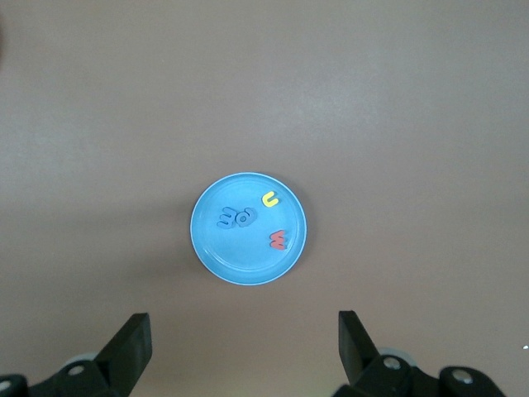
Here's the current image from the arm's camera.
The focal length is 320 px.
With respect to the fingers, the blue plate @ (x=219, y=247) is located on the left.
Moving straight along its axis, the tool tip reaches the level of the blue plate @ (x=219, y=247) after 403 millimeters.
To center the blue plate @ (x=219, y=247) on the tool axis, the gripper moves 69 millimeters left and 73 millimeters down.
